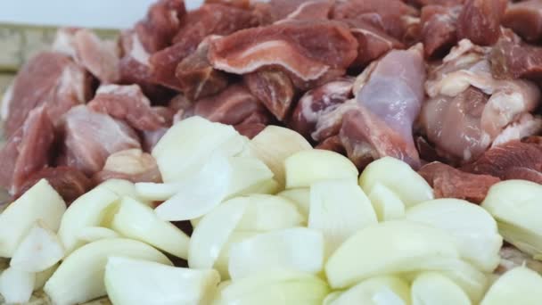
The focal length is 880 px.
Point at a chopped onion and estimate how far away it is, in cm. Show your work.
Position in the image: (278, 252)
Edge pixels: (229, 260), (323, 245)
Size in pixels = √((323 − 229)² + (260 − 245)²) = 95 px
Actual size ≈ 4.0 cm
Distance from the camera = focal length × actual size ÷ size in pixels = 880 × 4.0 ÷ 95 = 37.1 cm
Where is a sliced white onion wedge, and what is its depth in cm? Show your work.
Position in the image: (386, 251)
Edge pixels: (325, 267), (452, 236)
Size in pixels = √((452 − 325)² + (267 − 236)²) = 131 px
Actual size ≈ 5.4 cm
Distance from the camera = focal length × actual size ÷ size in pixels = 880 × 5.4 ÷ 131 = 36.3 cm
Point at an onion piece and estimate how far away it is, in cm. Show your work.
Position in the image: (463, 228)
Edge pixels: (422, 202), (499, 257)
Size in pixels = √((499 − 422)² + (257 − 202)²) = 95 px
Actual size ≈ 4.1 cm
Distance from the camera = focal length × actual size ÷ size in pixels = 880 × 4.1 ÷ 95 = 38.0 cm
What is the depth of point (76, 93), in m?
0.582
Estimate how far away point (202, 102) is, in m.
0.529
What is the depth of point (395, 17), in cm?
55.1
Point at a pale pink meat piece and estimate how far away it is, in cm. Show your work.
Position in the image: (286, 49)
Edge pixels: (209, 53), (356, 45)
Size in pixels = √((356 − 209)² + (53 − 45)²) = 147 px
Actual size ≈ 8.3 cm
Distance from the camera = focal length × actual size ÷ size in pixels = 880 × 8.3 ÷ 147 = 49.7 cm
